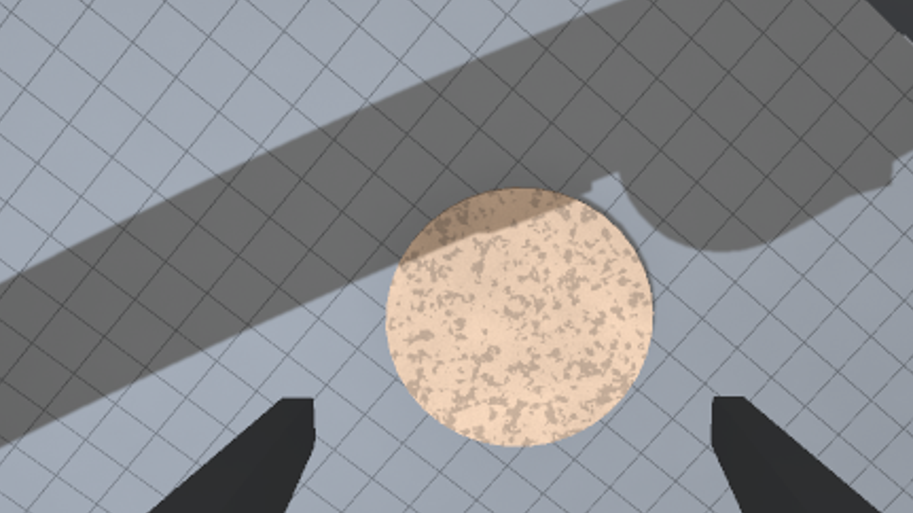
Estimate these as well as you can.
What forward distance along the tool axis separates the fingertips from the coaster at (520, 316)?
[1] 0.326 meters [2] 0.090 meters [3] 0.138 meters [4] 0.212 meters
Answer:
[2] 0.090 meters
Teleop here — fingers closer to point (58, 221) or point (683, 420)?
[1] point (683, 420) [2] point (58, 221)
Answer:
[1] point (683, 420)
